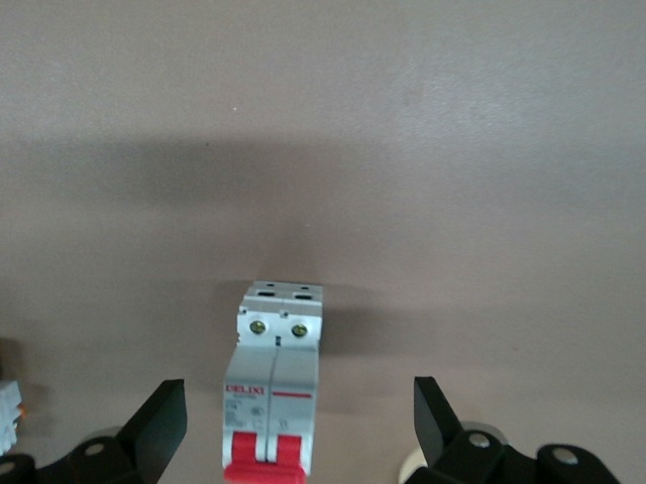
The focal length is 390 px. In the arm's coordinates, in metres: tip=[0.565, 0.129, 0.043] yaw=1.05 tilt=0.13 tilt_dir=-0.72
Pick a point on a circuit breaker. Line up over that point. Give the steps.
Circuit breaker: pixel (271, 393)
Going straight down, the gripper lands at: (299, 385)
Error right in the picture ~ -0.009 m
Error up in the picture ~ 0.006 m, after correcting for the viewing angle (in raw pixels, the point is below the landing spot)
Picture right, in the arm's axes = (cos(yaw), sin(yaw)) = (cos(1.05), sin(1.05)) = (0.498, 0.867)
Picture up, in the arm's axes = (-sin(yaw), cos(yaw)) = (-0.867, 0.498)
Move = error right * picture right + error up * picture up = -0.009 * (0.498, 0.867) + 0.006 * (-0.867, 0.498) = (-0.010, -0.005) m
New position = tip + move = (0.565, 0.129) + (-0.010, -0.005) = (0.555, 0.124) m
Length of the move = sqrt((-0.010)**2 + (-0.005)**2) = 0.011 m
Lined up to begin with (within 0.02 m)? 0.011 < 0.02, so yes
